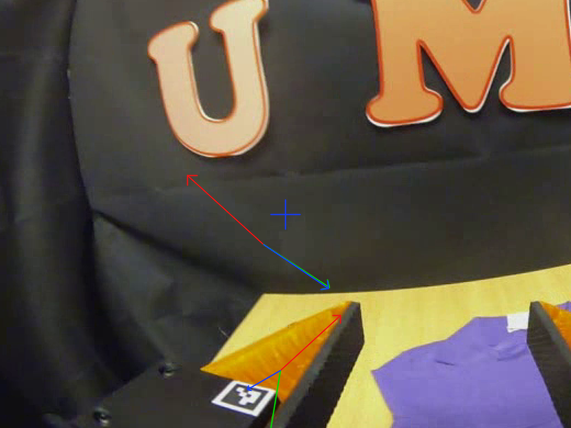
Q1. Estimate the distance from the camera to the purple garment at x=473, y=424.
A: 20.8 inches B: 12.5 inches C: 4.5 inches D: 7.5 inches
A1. B

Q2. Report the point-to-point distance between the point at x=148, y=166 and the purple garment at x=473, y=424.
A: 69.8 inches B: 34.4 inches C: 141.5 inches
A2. B

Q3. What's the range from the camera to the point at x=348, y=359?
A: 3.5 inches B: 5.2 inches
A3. B

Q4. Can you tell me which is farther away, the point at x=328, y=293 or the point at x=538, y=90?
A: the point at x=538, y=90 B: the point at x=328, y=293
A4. B

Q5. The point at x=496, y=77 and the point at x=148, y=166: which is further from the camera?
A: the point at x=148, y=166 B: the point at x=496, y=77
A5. A

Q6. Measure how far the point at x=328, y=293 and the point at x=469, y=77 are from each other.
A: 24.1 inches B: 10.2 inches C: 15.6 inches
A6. A

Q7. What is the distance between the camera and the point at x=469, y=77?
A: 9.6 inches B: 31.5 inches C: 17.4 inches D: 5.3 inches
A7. C

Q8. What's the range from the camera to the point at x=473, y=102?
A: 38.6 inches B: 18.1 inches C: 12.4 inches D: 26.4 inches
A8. B

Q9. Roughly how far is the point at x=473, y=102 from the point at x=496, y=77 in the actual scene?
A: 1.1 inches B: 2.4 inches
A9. B

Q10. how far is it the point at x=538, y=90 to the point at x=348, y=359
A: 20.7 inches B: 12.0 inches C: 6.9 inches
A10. A

